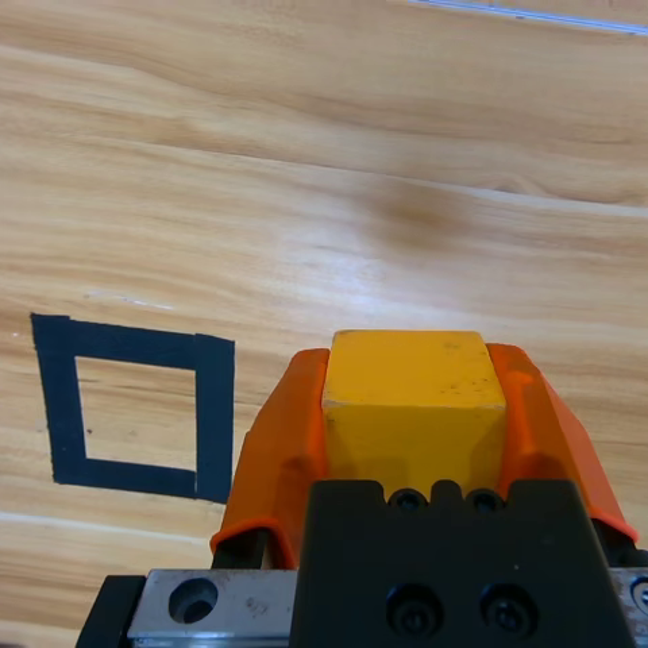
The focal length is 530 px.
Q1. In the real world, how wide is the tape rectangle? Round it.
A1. roughly 0.10 meters

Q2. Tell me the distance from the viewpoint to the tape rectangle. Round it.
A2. roughly 0.28 meters

